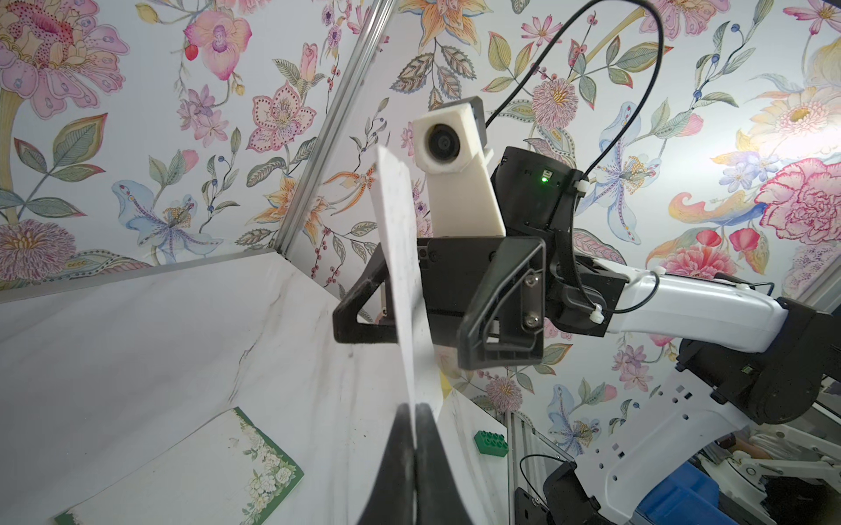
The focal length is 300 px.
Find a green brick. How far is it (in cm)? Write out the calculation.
Pixel: (492, 443)
Opposite edges: (474, 441), (507, 446)
Apparent size = √((507 − 474)² + (446 − 441)²) = 33 px
True size ≈ 6.8 cm
Depth = focal length × true size / apparent size = 300 × 6.8 / 33 = 61.8 cm
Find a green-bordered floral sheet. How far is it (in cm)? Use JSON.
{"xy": [181, 469], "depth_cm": 31.3}
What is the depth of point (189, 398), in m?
0.374
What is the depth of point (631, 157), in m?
0.604
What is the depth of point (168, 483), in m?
0.299
